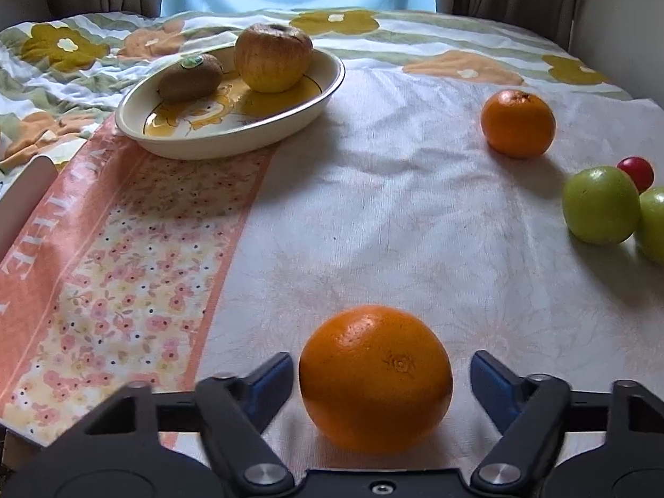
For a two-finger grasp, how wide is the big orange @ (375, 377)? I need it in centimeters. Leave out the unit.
5.1

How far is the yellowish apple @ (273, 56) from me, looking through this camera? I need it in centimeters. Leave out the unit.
28.6

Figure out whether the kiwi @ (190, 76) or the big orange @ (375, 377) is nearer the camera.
big orange

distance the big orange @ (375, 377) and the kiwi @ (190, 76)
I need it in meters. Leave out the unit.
0.327

